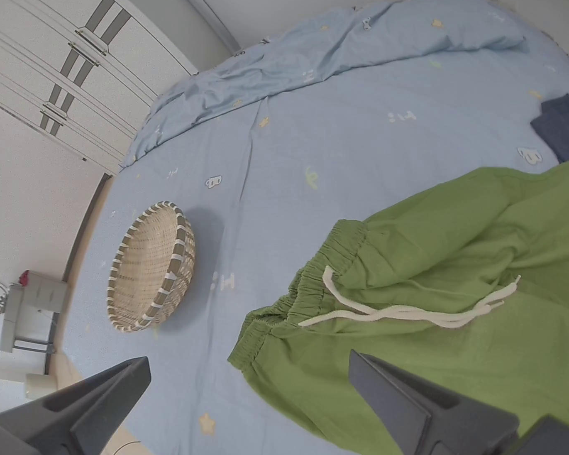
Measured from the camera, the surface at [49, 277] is 173.4 cm away.
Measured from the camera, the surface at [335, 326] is 21.4 cm away.
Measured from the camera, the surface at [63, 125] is 110.5 cm away.
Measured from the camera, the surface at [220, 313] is 32.0 cm away.
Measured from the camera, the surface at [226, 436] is 21.8 cm away.
